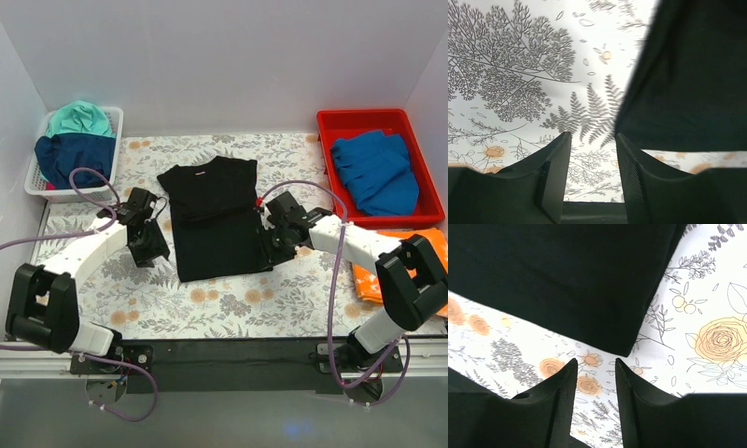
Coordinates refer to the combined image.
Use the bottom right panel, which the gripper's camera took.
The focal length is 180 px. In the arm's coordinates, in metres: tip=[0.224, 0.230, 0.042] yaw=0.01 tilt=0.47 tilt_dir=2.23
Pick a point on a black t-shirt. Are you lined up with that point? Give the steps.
Black t-shirt: pixel (564, 271)
Spot straight below the gripper: (605, 343)
Gap right in the picture: about -0.034 m
Gap up in the picture: about 0.065 m
Picture right, in the arm's axes = (cos(yaw), sin(yaw)) = (cos(0.01), sin(0.01)) = (1.000, 0.010)
Picture up, in the arm's axes = (-sin(yaw), cos(yaw)) = (-0.010, 1.000)
Move = gap right * picture right + gap up * picture up = -0.034 * (1.000, 0.010) + 0.065 * (-0.010, 1.000) = (-0.035, 0.065) m
Goal = tip + move = (0.224, 0.230) + (-0.035, 0.065) = (0.189, 0.295) m
Distance to move = sqrt((-0.035)^2 + 0.065^2) = 0.074 m
Lined up (within 0.02 m)? 0.074 >= 0.02, so no
